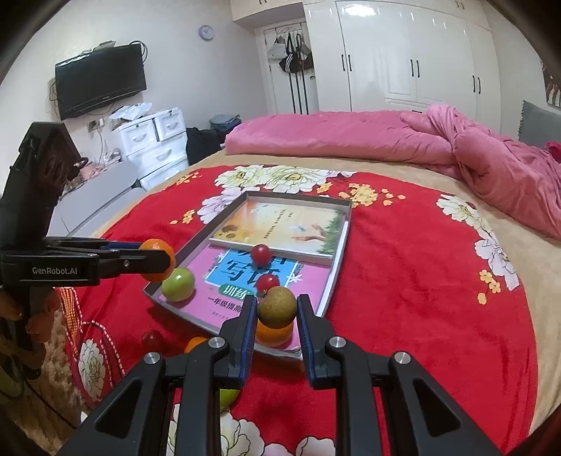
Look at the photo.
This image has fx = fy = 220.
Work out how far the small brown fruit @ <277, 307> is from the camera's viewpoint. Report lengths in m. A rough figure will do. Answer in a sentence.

Looking through the camera, the small brown fruit @ <277, 307> is about 0.10 meters away.

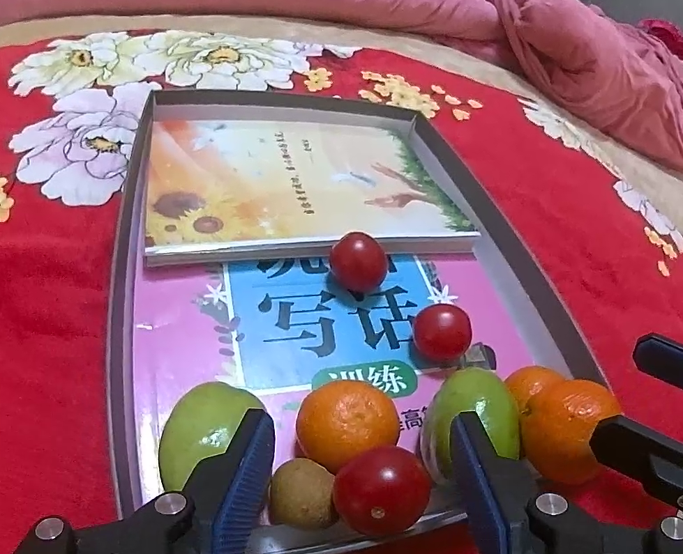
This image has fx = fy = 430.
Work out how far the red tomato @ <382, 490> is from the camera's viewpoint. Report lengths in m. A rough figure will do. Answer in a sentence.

Looking through the camera, the red tomato @ <382, 490> is about 0.12 meters away.

